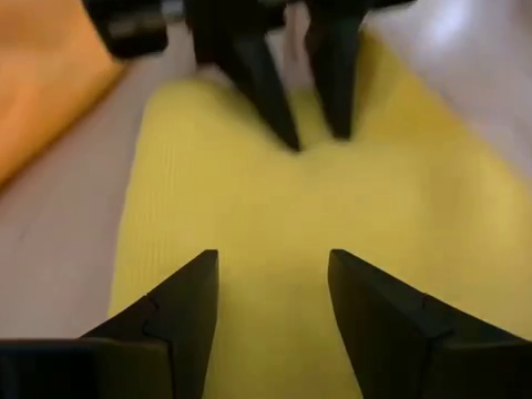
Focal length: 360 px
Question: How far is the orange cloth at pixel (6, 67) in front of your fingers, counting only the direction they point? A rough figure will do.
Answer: 13 cm

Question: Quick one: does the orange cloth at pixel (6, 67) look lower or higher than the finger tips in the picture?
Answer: Higher

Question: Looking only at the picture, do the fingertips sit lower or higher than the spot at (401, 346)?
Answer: Higher

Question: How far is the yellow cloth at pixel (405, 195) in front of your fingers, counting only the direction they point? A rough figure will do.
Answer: 4 cm

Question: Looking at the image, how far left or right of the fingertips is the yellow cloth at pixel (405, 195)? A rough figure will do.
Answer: Right 5 cm

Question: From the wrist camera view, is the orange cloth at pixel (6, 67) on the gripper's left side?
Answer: Yes

